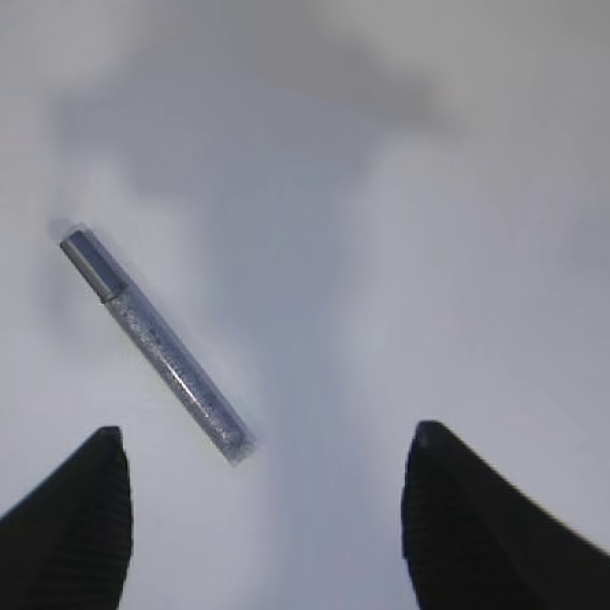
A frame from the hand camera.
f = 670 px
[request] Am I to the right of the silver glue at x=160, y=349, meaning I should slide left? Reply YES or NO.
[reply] YES
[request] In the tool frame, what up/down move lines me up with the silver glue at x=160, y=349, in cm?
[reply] You'd move 7.1 centimeters down.
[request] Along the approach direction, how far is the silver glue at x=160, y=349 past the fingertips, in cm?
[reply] The silver glue at x=160, y=349: 16.8 centimeters.
